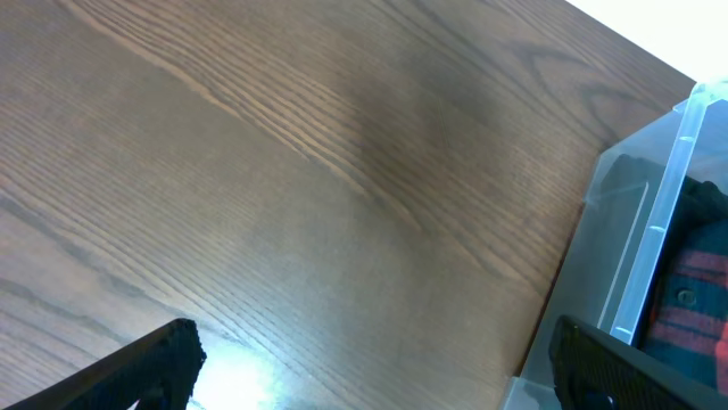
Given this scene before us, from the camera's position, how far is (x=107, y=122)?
0.364m

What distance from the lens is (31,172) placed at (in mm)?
347

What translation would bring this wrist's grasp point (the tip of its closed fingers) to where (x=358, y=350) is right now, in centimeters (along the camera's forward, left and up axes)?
(25.9, 0.6, -10.5)

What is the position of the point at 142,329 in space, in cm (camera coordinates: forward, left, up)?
(33.5, 20.5, -11.4)

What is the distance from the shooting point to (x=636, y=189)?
315mm

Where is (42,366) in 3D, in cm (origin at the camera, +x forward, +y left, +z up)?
(32.1, 28.4, -14.1)

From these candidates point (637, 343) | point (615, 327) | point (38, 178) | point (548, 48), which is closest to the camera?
point (615, 327)

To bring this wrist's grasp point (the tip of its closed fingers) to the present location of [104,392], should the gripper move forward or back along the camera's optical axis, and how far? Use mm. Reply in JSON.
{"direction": "back", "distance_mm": 32}

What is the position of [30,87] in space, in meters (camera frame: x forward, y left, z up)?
(0.361, 0.332, 0.117)

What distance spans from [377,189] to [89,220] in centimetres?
27.8

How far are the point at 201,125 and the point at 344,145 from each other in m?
0.146

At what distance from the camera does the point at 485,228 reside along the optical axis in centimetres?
39.2

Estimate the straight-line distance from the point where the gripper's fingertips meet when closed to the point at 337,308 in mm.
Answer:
273

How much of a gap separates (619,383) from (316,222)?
31.8cm

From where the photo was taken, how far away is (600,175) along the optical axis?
40.8 cm

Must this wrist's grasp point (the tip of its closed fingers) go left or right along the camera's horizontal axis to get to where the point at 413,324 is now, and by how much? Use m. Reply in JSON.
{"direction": "right", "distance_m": 0.048}

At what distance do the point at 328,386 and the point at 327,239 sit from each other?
138 mm

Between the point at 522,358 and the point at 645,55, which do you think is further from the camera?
the point at 645,55

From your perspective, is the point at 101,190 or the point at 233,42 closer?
the point at 101,190

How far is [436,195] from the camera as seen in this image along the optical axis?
0.392 meters

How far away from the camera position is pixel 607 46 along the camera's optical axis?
454 millimetres

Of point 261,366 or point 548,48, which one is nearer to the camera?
point 261,366

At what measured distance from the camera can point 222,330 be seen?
0.343m

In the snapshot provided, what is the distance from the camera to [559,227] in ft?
1.321

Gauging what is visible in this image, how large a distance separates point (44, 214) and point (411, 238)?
0.350 meters

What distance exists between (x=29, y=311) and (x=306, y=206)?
26.3 centimetres

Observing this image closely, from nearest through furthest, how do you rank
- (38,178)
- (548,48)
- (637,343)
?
(637,343), (38,178), (548,48)
